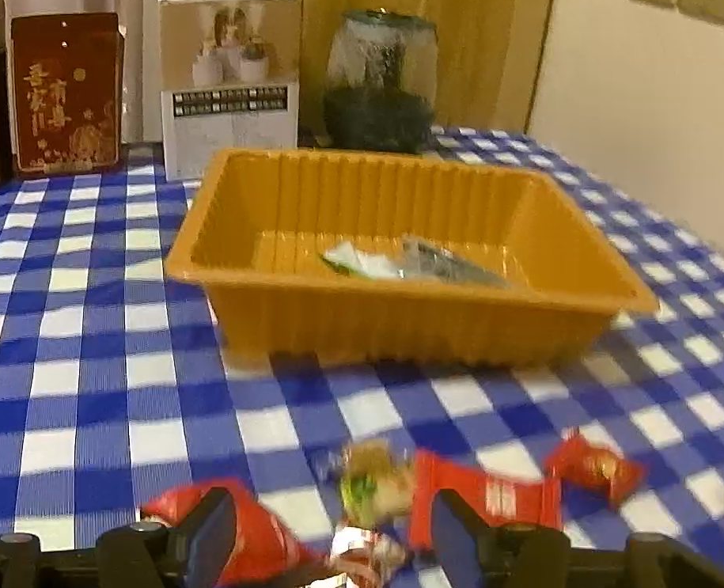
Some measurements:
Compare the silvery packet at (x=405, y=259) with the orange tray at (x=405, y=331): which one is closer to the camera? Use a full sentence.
For the silvery packet at (x=405, y=259) versus the orange tray at (x=405, y=331), closer to the camera is the orange tray.

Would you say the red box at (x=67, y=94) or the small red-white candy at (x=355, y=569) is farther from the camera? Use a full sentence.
Ranking the red box at (x=67, y=94) and the small red-white candy at (x=355, y=569) by depth, the farther comes out as the red box.

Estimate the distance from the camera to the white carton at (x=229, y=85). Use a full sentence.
The white carton at (x=229, y=85) lies at roughly 20.8 inches from the camera.

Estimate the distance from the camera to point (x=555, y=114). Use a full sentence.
In camera coordinates, point (x=555, y=114) has a depth of 31.4 inches.

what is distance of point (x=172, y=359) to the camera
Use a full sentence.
The scene depth at point (x=172, y=359) is 12.7 inches.

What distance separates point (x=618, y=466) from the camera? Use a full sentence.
From the lens, point (x=618, y=466) is about 10.4 inches away.

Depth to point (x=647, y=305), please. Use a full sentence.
From the viewpoint of this photo, point (x=647, y=305) is 12.2 inches away.

